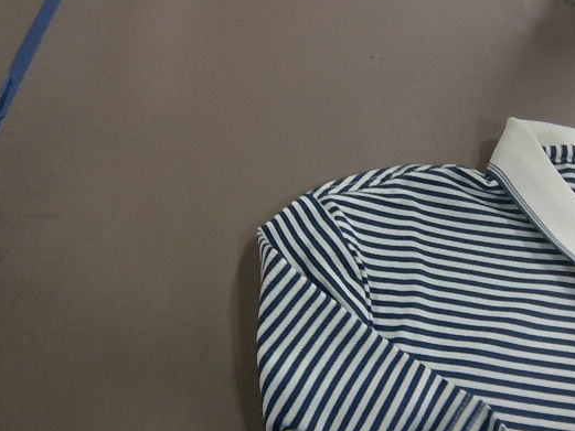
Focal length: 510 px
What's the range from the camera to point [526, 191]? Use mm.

304

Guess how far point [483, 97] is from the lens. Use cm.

35.1

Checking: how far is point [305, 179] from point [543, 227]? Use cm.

13.6

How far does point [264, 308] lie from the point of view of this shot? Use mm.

244

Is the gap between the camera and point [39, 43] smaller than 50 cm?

yes

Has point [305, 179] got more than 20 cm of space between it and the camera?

yes

